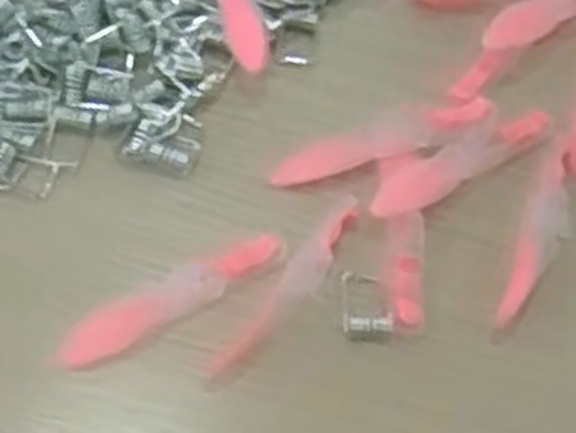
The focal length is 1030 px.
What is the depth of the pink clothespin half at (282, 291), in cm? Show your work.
Endpoints: (358, 200), (215, 384)
Physical span ≈ 7.4 cm
Span in the image = √((358 - 215)² + (384 - 200)²) = 233 px
Depth = focal length · physical span / span in the image = 1030 · 7.4 / 233 = 32.7 cm
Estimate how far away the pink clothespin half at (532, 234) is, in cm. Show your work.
Endpoints: (561, 137), (508, 327)
Physical span ≈ 6.5 cm
Span in the image = √((561 - 508)² + (327 - 137)²) = 197 px
Depth = focal length · physical span / span in the image = 1030 · 6.5 / 197 = 34.0 cm
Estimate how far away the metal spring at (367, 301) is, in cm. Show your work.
Endpoints: (365, 275), (365, 341)
Physical span ≈ 2.1 cm
Span in the image = 341 - 275 = 66 px
Depth = focal length · physical span / span in the image = 1030 · 2.1 / 66 = 32.8 cm
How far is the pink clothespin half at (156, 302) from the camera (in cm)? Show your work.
Endpoints: (57, 362), (279, 238)
Physical span ≈ 8.0 cm
Span in the image = √((279 - 57)² + (362 - 238)²) = 254 px
Depth = focal length · physical span / span in the image = 1030 · 8.0 / 254 = 32.4 cm
